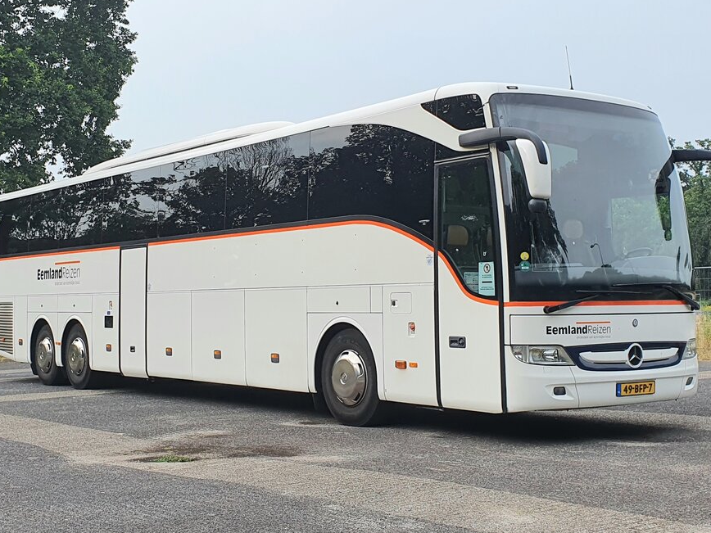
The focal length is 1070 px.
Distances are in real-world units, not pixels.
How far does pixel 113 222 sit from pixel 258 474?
911cm

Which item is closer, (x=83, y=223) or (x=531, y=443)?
(x=531, y=443)

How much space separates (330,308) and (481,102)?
10.2 ft

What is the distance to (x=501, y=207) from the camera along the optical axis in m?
9.82

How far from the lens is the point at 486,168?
32.8ft

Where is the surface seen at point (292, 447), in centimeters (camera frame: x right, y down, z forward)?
(-60, 171, 1013)

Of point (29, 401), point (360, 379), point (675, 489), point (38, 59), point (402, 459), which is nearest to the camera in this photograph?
point (675, 489)

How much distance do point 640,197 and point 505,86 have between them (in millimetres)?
1736

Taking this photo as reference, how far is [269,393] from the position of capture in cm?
1655

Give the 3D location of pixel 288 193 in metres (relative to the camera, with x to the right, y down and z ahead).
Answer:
(-0.80, -0.87, 12.75)

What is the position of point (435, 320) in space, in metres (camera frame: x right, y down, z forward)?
(0.79, 0.53, 10.52)

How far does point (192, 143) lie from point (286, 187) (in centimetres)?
322

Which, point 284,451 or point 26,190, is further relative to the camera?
point 26,190

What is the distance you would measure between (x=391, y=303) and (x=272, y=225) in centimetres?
256

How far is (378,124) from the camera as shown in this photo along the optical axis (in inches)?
448

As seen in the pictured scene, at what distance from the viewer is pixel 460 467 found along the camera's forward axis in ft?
28.7

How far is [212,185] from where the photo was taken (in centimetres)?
1436

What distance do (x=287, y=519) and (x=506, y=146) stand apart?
460 centimetres

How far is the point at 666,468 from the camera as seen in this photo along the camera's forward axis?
8477 mm

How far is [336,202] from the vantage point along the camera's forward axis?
39.0ft

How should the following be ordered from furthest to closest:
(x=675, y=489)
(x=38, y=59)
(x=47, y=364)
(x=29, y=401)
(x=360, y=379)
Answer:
(x=38, y=59) → (x=47, y=364) → (x=29, y=401) → (x=360, y=379) → (x=675, y=489)

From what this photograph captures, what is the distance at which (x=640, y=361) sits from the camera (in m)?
10.3

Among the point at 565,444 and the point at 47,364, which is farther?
the point at 47,364
